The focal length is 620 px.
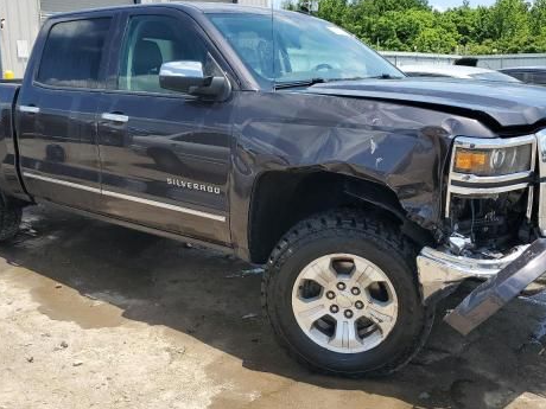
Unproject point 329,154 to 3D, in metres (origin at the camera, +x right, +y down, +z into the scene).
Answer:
(0.28, -0.24, 3.04)

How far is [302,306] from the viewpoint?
10.8ft

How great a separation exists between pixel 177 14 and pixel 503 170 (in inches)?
87.7

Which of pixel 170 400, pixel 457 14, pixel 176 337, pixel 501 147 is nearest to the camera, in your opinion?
pixel 501 147

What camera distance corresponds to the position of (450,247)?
9.25 feet

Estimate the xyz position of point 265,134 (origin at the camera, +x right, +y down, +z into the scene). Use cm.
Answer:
(-4, -37, 329)

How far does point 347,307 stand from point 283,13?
89.3 inches

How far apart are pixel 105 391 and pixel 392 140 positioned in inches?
76.3

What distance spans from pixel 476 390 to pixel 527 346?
675 mm

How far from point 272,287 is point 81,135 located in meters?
1.88

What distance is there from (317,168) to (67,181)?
87.6 inches

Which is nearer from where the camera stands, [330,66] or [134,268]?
[330,66]

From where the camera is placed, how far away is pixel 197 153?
3.61 meters

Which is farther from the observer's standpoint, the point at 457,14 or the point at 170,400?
the point at 457,14

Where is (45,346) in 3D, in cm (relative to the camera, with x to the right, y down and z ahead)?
(-136, 85, 377)

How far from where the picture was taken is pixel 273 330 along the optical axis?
3.42 metres

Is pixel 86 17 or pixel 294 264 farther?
pixel 86 17

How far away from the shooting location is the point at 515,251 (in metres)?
2.82

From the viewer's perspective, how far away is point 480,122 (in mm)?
2721

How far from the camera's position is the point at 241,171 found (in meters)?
3.41

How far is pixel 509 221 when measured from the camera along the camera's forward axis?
298cm

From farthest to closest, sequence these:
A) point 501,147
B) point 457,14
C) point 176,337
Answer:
1. point 457,14
2. point 176,337
3. point 501,147

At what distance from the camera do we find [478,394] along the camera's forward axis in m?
3.20
